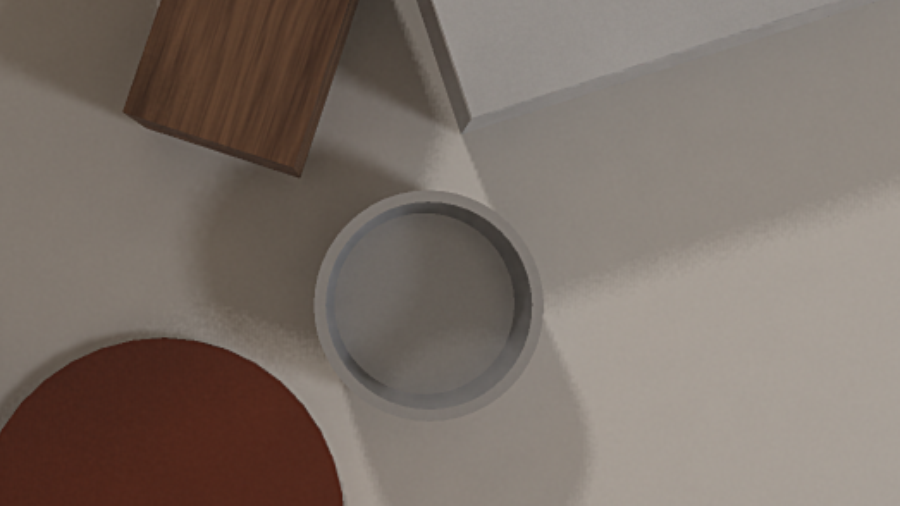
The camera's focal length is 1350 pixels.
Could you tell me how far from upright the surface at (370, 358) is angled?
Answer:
Approximately 89 degrees
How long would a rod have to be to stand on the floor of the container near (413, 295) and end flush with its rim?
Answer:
Approximately 2.6 centimeters
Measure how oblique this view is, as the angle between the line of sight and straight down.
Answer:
Approximately 4 degrees
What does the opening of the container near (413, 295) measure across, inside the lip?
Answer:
Approximately 5.5 centimeters
